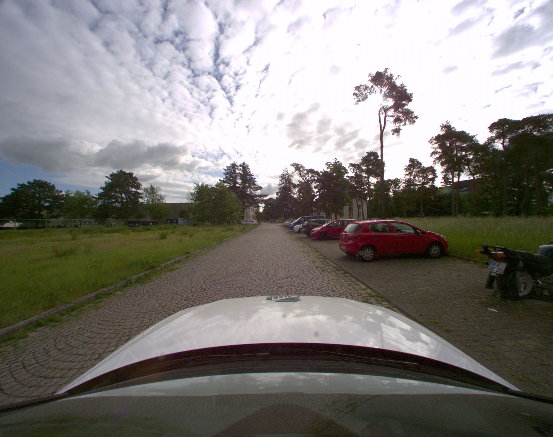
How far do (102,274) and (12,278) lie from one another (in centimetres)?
201

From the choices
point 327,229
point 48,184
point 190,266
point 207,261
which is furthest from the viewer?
point 48,184

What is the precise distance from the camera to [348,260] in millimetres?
7923

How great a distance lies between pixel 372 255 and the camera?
24.3ft

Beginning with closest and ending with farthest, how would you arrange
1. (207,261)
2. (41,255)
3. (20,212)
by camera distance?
(207,261), (41,255), (20,212)

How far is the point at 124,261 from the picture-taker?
23.6 ft

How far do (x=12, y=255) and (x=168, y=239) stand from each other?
7909mm

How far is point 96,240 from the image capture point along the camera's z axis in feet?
57.6

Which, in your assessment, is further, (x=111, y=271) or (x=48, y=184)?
(x=48, y=184)

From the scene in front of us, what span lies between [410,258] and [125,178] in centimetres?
8724

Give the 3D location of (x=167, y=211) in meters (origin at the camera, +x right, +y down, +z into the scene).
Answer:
(-40.40, -2.11, 73.97)

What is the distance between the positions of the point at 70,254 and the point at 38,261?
0.96 meters

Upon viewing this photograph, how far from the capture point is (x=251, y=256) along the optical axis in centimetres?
856

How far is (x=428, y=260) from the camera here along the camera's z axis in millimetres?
7187

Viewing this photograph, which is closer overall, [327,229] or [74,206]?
[327,229]

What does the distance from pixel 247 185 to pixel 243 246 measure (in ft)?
204

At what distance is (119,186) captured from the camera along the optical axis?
65632 mm

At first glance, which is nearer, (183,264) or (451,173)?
(183,264)

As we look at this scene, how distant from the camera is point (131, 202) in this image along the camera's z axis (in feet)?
220

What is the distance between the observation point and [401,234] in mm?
7511

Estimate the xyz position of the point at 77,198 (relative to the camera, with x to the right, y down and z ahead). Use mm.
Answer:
(-68751, -6427, 70068)

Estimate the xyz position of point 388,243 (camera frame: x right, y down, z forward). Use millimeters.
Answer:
(3892, 951, 7458)

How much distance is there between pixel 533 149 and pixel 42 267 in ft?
193
